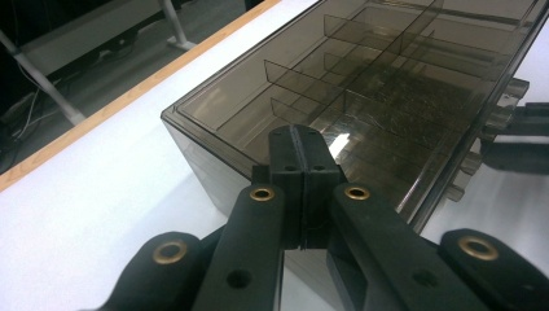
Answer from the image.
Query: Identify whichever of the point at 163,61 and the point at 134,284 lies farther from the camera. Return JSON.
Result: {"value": "point at 163,61"}
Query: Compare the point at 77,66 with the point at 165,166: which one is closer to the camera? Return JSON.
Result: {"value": "point at 165,166"}
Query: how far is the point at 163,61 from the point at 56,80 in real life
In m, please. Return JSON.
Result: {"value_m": 0.64}
